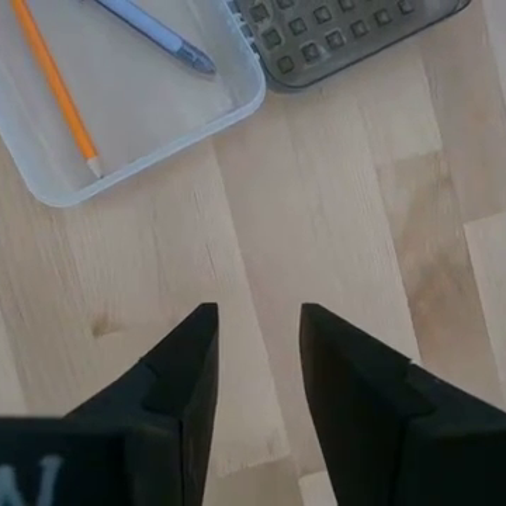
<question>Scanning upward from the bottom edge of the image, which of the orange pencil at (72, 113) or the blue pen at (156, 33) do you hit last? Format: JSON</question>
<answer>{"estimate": "the blue pen"}</answer>
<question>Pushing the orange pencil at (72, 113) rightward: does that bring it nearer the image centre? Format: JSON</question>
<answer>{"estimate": "yes"}</answer>
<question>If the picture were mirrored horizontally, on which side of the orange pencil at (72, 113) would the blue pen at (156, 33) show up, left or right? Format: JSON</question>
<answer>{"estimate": "left"}</answer>
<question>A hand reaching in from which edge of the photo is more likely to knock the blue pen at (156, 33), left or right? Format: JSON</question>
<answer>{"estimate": "left"}</answer>
